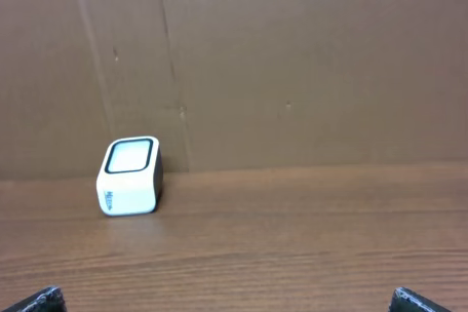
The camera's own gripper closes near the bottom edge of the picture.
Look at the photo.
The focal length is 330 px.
Input: How far should I advance the hand so its fingertips are level with the scanner? Roughly is fine. Say it as you would aloud.
Output: Thirty-nine centimetres
Input: How far do I shift left or right to line up with the scanner? Roughly is fine. Say it as you would aloud.
Output: Left by fifteen centimetres
